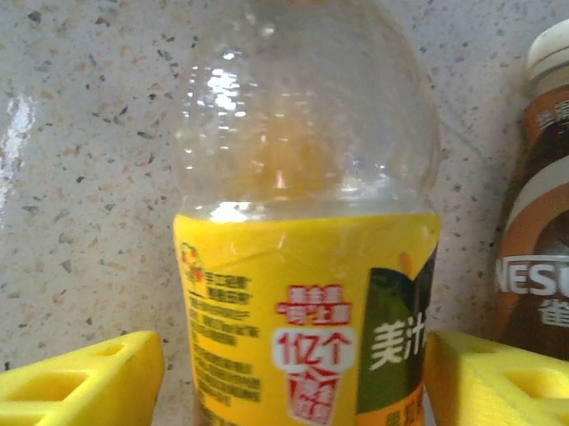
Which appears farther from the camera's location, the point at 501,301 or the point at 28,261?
the point at 501,301

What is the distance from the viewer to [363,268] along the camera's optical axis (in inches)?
2.58

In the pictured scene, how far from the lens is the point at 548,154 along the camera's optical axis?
0.412 feet

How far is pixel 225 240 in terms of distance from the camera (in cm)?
6.6

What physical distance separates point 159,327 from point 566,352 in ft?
0.388

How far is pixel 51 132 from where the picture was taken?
10.7 cm

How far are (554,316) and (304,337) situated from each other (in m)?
0.087

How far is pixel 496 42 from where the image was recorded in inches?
5.91

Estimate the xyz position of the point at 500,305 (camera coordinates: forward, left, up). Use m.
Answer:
(0.127, -0.075, -0.032)

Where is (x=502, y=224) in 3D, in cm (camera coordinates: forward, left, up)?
(14.9, -8.8, -0.5)

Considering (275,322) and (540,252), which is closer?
(275,322)

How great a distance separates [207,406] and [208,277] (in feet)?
0.090

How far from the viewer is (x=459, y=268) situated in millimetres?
143

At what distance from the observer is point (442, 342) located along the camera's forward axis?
8.3 cm

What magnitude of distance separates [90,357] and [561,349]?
0.400 ft

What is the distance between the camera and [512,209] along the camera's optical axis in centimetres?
13.7

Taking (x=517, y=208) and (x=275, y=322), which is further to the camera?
(x=517, y=208)
